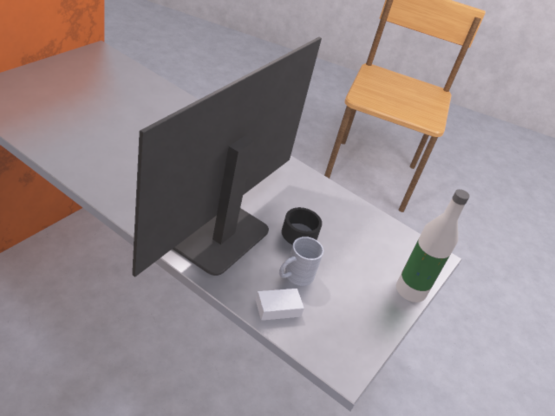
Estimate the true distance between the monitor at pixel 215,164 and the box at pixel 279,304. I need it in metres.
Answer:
Around 0.32 metres.
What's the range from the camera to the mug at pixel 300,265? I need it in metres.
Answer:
Around 1.28 metres.
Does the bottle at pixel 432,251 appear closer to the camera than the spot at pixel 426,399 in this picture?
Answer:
Yes.
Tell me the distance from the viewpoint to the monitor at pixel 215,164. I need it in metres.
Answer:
Around 1.18 metres.
